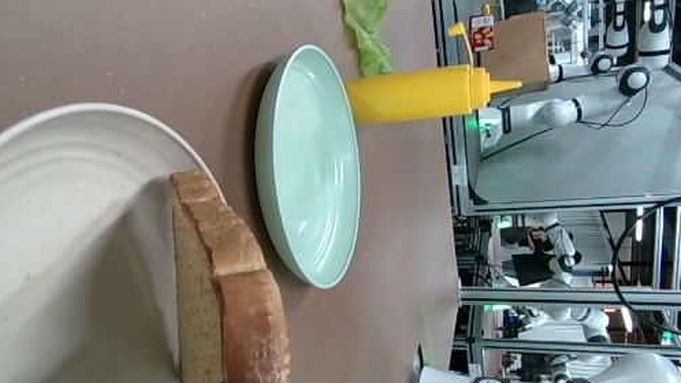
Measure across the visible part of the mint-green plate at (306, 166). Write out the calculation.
Actual span ≈ 19.2 cm
Opposite edges: (300, 48), (314, 283)
Span in pixels = √((314 - 300)² + (283 - 48)²) = 235 px
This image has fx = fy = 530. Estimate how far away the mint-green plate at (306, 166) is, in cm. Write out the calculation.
Distance = focal length · actual span / span in pixels = 530 · 19.2 / 235 = 43.3 cm
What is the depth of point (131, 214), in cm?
22.9
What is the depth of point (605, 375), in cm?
82.3
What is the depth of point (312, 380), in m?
0.48
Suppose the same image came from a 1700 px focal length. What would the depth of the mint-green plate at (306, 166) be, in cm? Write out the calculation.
Distance = focal length · actual span / span in pixels = 1700 · 19.2 / 235 = 138.9 cm
